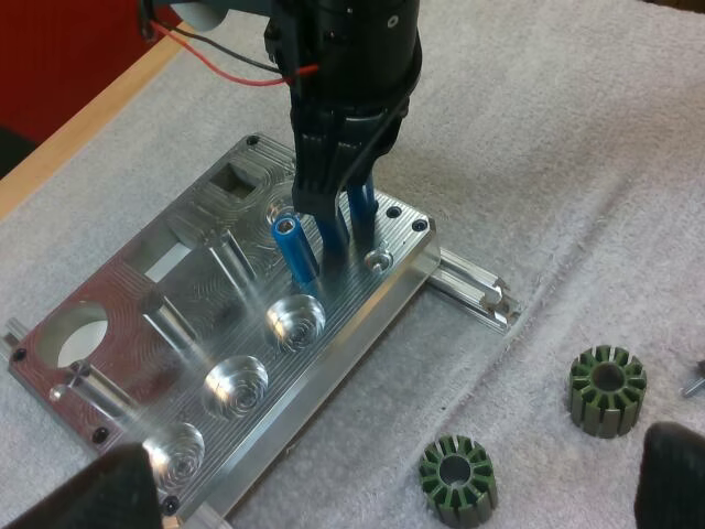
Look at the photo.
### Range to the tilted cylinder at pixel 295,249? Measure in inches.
15.5 inches.

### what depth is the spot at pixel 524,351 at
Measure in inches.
16.7 inches.

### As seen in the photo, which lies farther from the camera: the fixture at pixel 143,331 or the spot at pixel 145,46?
The spot at pixel 145,46.

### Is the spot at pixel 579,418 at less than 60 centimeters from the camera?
Yes.

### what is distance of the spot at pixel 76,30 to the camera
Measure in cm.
94.1 centimeters.

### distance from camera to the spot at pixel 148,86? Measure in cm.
66.4 centimeters.

